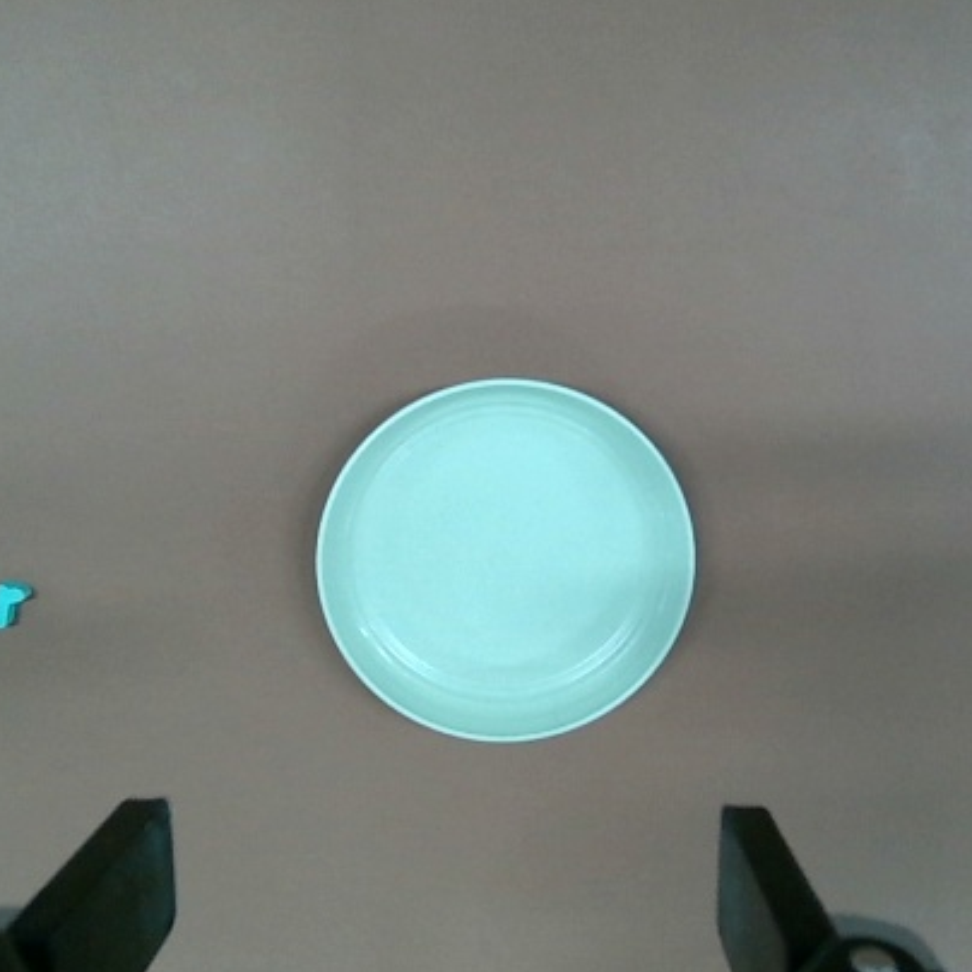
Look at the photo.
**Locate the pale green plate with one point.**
(506, 559)

